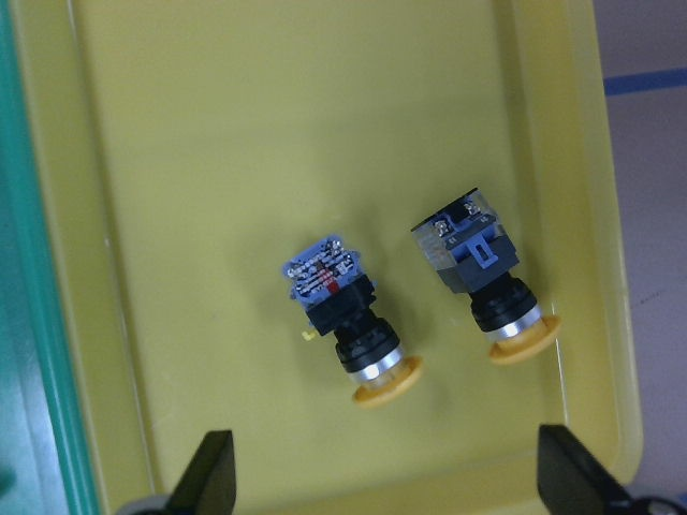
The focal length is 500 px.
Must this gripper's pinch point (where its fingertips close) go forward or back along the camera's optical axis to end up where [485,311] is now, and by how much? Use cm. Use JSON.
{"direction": "forward", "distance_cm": 6.8}

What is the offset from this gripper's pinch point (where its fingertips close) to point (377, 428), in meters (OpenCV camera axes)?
(0.004, 0.029, 0.093)

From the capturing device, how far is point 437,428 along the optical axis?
257 mm

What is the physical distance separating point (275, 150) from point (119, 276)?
9.4 centimetres

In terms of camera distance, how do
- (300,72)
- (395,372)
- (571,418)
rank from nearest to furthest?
(395,372) < (300,72) < (571,418)

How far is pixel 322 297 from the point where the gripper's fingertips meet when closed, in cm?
7.4

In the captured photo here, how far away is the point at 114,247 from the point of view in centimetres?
23.3

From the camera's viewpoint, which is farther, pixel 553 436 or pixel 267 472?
pixel 267 472

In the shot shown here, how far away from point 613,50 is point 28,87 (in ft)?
0.922

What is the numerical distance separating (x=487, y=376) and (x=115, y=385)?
181mm

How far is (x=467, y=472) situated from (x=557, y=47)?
0.215m

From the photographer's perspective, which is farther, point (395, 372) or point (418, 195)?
point (418, 195)

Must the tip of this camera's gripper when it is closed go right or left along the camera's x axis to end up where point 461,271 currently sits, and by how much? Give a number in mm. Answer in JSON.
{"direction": "right", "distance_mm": 40}

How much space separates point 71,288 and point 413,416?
17.1cm

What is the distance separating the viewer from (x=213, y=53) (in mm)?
237

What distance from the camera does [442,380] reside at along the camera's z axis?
0.843 feet

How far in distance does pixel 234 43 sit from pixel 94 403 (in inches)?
6.91

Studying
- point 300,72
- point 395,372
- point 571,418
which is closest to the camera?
point 395,372

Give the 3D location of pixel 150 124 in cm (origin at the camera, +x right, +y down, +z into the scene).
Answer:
(-9.2, -6.2, 23.4)

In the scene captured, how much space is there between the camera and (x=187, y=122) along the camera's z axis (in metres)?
0.237

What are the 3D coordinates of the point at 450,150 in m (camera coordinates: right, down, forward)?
(0.053, -0.054, 0.253)

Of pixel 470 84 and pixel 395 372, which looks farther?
pixel 470 84

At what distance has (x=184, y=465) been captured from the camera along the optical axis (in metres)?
0.241

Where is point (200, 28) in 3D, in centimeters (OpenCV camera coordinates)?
(-6.9, -10.9, 23.6)

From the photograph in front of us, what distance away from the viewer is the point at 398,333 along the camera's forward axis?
253mm

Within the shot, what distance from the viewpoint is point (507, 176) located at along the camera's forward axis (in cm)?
25.7

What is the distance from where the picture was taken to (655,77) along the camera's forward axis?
0.268 meters
